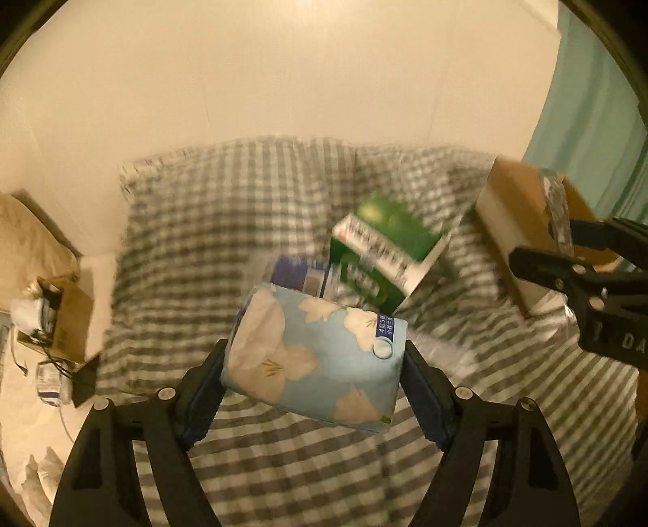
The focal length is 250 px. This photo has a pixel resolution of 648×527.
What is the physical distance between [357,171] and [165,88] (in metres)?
0.33

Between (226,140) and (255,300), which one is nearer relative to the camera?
(255,300)

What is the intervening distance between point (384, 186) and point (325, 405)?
0.33 metres

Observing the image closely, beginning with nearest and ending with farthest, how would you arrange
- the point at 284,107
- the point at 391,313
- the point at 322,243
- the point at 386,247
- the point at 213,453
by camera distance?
the point at 213,453, the point at 386,247, the point at 391,313, the point at 322,243, the point at 284,107

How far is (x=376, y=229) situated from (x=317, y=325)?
15.4 centimetres

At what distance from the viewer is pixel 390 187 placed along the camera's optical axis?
0.33m

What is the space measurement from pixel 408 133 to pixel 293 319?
0.44 metres

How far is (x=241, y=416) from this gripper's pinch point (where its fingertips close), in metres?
0.09

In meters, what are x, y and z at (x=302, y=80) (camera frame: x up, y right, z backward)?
(0.290, -0.017, -0.286)

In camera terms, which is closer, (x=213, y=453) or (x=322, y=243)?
(x=213, y=453)

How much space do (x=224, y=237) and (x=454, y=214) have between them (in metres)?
0.32

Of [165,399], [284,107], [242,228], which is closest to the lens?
[165,399]

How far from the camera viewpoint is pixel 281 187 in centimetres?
29.5

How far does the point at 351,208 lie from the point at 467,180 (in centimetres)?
20.9

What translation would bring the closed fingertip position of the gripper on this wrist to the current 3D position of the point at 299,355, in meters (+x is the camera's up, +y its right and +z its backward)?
(0.006, -0.005, 0.042)

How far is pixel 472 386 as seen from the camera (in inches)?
6.09

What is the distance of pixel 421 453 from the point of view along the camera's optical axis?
0.14 meters

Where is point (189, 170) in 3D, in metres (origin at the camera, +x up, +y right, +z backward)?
(0.137, -0.162, -0.276)

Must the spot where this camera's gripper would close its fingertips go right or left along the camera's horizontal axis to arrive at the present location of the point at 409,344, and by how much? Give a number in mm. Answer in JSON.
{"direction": "right", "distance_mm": 41}

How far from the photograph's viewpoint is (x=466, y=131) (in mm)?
372

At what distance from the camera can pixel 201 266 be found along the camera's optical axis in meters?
0.26

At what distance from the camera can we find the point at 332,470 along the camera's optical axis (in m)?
0.13

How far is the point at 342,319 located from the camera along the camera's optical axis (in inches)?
3.82

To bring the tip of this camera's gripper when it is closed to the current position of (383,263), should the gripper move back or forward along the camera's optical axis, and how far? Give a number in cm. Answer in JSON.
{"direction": "forward", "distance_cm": 7.7}

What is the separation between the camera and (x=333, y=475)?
0.12 metres

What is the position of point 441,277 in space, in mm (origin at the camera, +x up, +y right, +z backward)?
(-2, 155, -277)

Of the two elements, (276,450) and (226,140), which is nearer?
(276,450)
